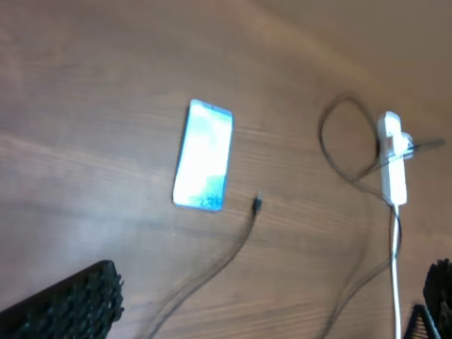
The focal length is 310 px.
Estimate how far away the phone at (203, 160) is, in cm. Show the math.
True size: about 16.2 cm
Edge pixels: (196, 207), (213, 105)
Size in pixels = sqrt((213 - 196)^2 + (207 - 105)^2) = 103 px
Depth = focal length * true size / size in pixels = 310 * 16.2 / 103 = 48.8 cm
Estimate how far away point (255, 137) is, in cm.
52.8
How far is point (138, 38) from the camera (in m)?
0.442
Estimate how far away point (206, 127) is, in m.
0.469
